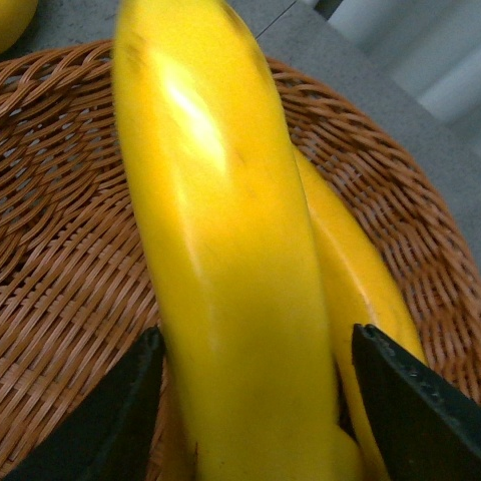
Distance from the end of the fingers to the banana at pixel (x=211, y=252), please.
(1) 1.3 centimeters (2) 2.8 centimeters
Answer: (2)
